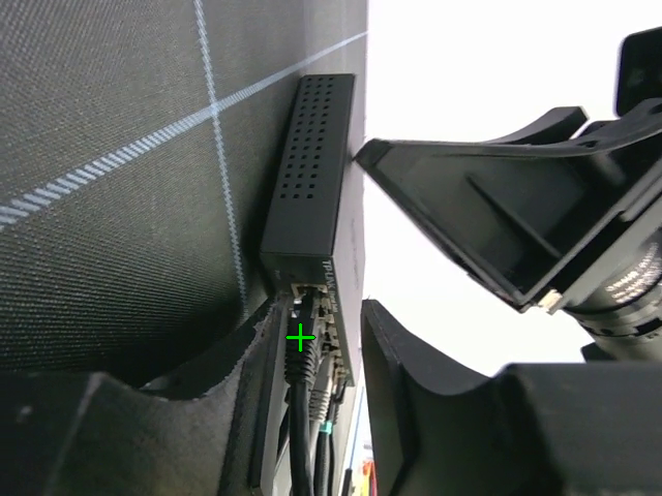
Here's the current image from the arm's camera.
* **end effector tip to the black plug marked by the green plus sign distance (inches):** 0.7
